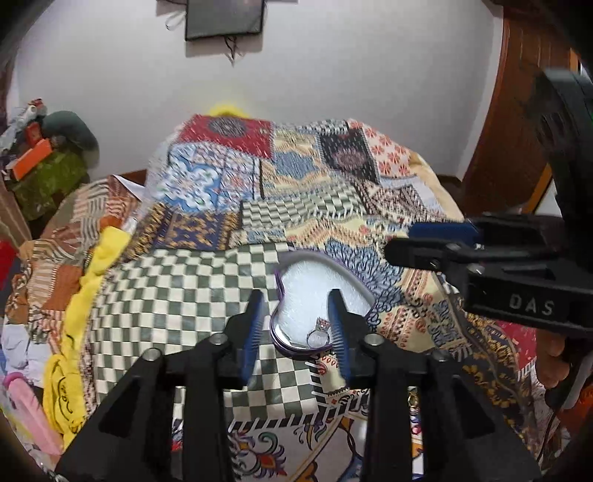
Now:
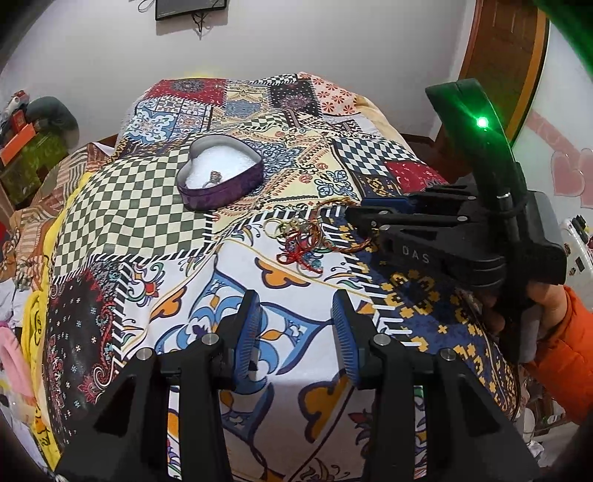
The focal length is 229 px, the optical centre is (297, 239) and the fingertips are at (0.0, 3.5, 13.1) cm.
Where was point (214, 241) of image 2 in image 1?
[332, 406]
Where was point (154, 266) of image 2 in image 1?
[263, 436]
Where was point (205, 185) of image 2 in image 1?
[310, 337]
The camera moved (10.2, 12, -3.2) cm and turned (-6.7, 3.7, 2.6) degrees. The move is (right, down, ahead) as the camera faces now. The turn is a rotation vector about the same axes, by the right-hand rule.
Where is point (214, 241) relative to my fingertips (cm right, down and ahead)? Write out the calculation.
Match in image 1: (332, 406)
Lens distortion: too large to triangulate
Depth by eye ~ 20.4 cm
Right of the camera ~ -7.8 cm
Down from the camera ~ 0.2 cm
From the fingertips = (right, down, depth) - fingertips = (-7.8, 0.2, 20.4) - (0.0, 3.5, 13.1) = (-7.8, -3.3, 7.3) cm
Would closing now pinch that exact spot? no
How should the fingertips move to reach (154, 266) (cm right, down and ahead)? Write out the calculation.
Match in image 1: (263, 436)
Lens distortion: too large to triangulate
Depth by eye ~ 18.0 cm
Right of the camera ~ -13.2 cm
Down from the camera ~ 2.5 cm
From the fingertips = (right, down, depth) - fingertips = (-13.2, 2.5, 18.0) - (0.0, 3.5, 13.1) = (-13.2, -1.0, 4.9) cm
Would closing now pinch that exact spot? no
